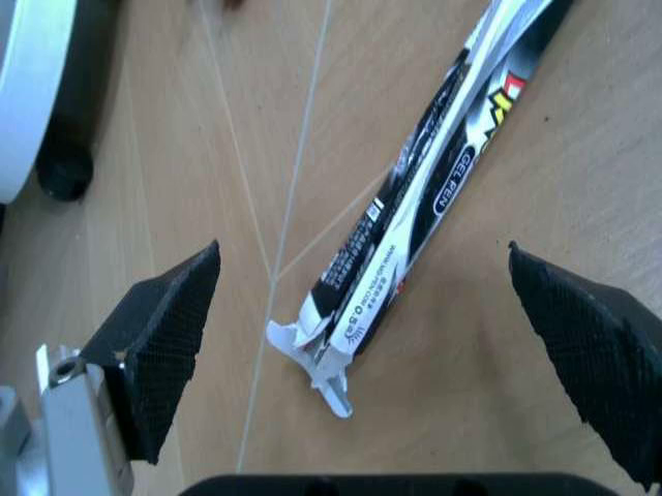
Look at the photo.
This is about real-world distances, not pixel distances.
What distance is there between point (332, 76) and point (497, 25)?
114 millimetres
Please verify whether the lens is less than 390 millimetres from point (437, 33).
yep
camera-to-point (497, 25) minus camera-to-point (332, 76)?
-89 millimetres
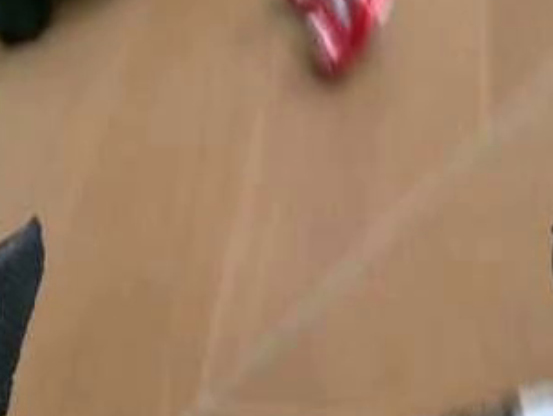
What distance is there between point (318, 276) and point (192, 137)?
137 millimetres
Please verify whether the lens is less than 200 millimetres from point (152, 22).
nope
